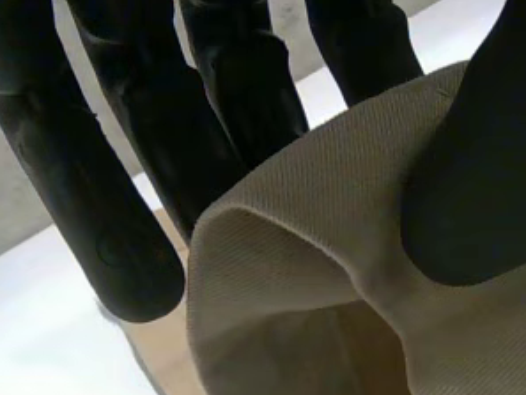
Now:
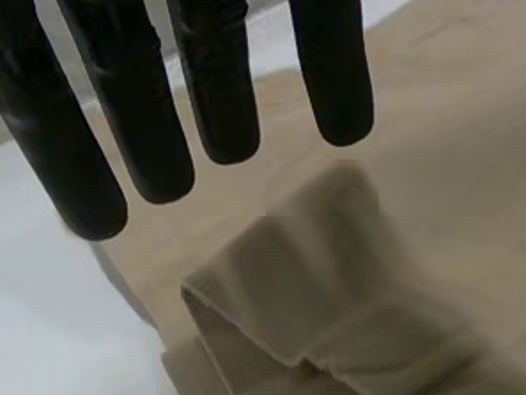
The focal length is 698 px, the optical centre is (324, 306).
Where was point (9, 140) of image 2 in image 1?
[54, 223]
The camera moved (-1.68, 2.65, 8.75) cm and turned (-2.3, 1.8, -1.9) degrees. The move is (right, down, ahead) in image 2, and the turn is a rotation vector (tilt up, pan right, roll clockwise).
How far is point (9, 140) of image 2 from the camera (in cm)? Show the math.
In image 1: (54, 223)
Lens distortion: small
Corrected for the turn = (54, 223) rotated by (2.3, -1.8, 1.9) degrees = (30, 184)
Disparity in y = 184 - 140 = 44 px
Pixels from centre = 184 - 306 = -122 px
Depth = (focal length · move down - pixels from centre · move ahead) / disparity = (698 · 2.65 - (-122) · 8.75) / 44 = (1849.7 - (-1067.5)) / 44 = 2917.2 / 44 = 66.3 cm
